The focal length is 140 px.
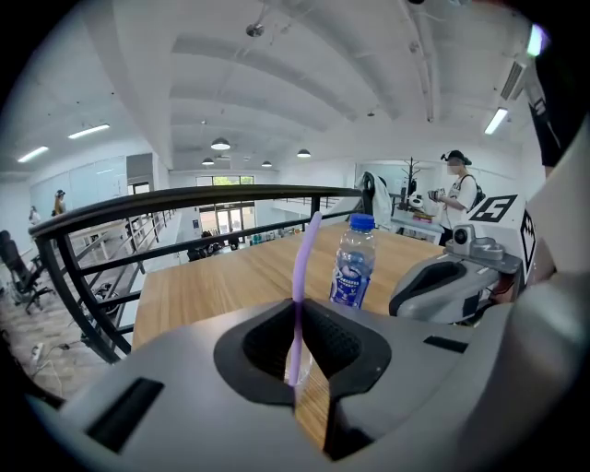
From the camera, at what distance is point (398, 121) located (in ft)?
11.676

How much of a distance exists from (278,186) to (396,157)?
19.441ft

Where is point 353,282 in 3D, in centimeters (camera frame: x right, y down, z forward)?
(9.7, 8.1, 21.9)

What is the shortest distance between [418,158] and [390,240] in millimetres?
5337

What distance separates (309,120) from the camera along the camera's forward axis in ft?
14.578

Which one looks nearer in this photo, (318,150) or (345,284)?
(345,284)

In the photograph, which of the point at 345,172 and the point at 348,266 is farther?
the point at 345,172

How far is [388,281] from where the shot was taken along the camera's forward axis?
0.383m

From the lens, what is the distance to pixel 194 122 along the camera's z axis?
3327 millimetres

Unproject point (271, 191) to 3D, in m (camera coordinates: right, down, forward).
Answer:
(-0.137, -0.241, 0.747)

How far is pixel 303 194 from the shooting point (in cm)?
92.1

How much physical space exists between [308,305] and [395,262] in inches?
22.16

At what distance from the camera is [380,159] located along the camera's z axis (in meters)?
4.814

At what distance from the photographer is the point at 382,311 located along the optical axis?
0.277 meters

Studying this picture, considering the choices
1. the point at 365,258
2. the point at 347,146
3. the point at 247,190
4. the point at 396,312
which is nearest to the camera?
the point at 396,312

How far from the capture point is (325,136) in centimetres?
557.0

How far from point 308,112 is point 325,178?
10.435ft

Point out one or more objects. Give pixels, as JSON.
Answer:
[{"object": "straw", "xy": [301, 267]}]
